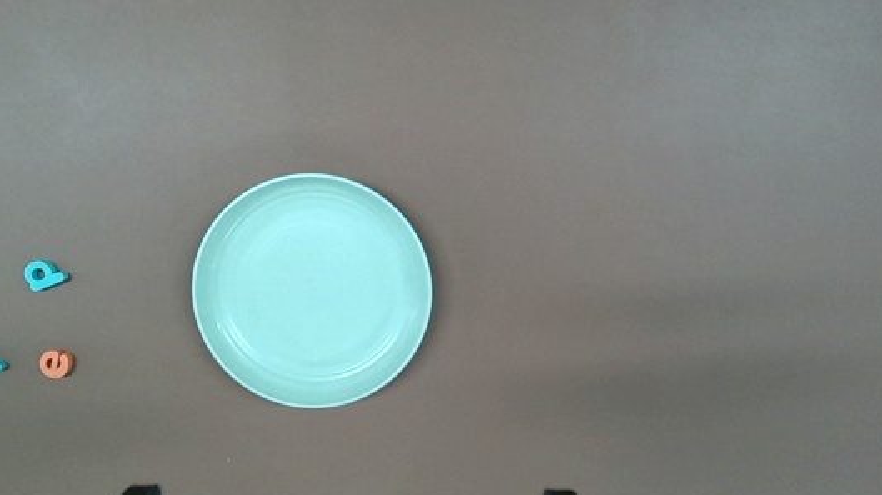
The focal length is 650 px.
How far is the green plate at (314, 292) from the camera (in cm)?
54.1
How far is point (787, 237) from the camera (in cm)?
55.6
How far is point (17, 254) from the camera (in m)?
0.56
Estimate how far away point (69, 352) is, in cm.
56.9
